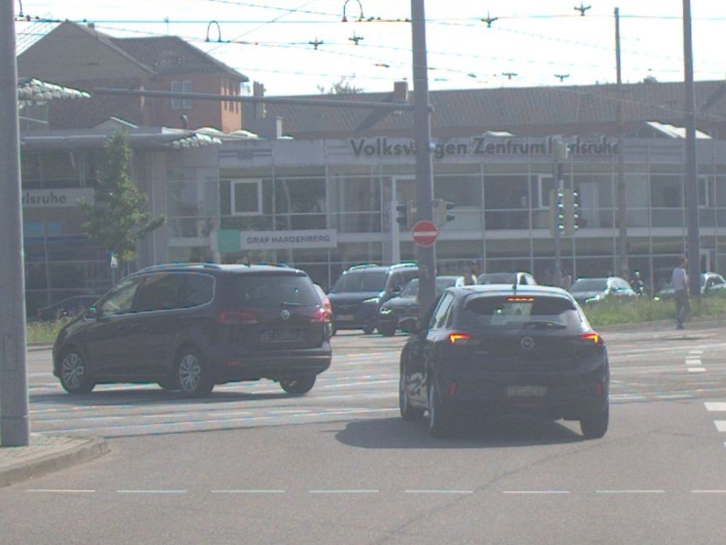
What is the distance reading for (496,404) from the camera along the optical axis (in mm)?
26224

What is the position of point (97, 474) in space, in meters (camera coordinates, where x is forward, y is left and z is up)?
(21.95, 2.05, -1.56)

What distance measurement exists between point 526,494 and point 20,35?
21.2ft

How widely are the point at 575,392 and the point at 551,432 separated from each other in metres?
1.32

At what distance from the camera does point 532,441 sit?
26.4 m

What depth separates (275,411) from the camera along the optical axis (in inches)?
1245

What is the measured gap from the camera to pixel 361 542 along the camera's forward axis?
54.0 ft

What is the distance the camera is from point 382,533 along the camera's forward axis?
675 inches

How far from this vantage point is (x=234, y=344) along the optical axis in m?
36.6

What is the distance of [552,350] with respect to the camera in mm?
26271

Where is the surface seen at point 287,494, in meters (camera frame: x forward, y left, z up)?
(20.46, 0.55, -1.59)

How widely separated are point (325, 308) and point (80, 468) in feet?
45.0

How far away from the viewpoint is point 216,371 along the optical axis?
120 ft

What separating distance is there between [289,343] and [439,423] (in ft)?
24.1

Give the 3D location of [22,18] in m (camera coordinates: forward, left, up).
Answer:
(24.13, 2.89, 2.14)

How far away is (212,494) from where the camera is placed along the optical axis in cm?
2047
